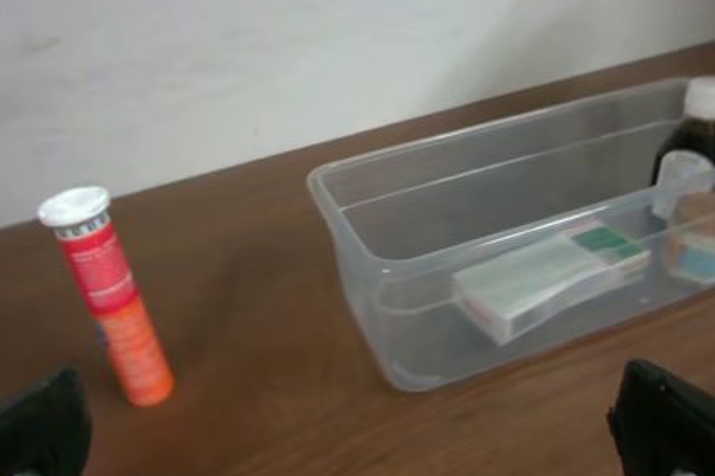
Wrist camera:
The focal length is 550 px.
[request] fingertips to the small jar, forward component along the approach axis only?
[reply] 22.1 cm
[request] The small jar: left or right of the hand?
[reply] right
